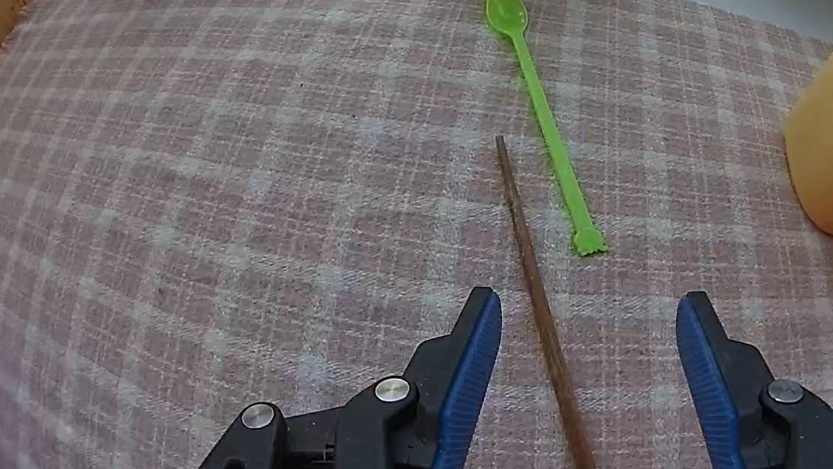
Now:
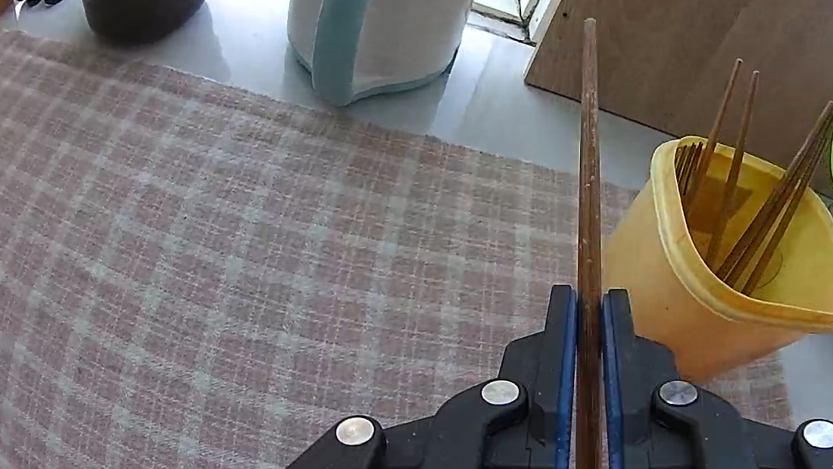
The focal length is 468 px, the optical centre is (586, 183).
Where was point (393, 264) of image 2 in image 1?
[578, 106]
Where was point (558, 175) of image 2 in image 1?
[738, 18]
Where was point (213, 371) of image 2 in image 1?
[346, 261]
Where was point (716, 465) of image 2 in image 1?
on the gripper
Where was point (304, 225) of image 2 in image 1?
[459, 73]
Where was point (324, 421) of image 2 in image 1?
[500, 310]
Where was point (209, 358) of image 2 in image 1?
[340, 245]
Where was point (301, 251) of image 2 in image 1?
[459, 101]
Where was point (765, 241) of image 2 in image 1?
out of view
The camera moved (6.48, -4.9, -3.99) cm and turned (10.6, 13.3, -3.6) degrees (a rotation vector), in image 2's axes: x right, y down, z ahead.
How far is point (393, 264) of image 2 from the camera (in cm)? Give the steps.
Same point in image 1: (578, 106)
Lens distortion: too large to triangulate
Estimated depth: about 28.1 cm
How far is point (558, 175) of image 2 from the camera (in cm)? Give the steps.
Same point in image 1: (738, 18)
Lens distortion: too large to triangulate
Estimated depth: about 40.4 cm
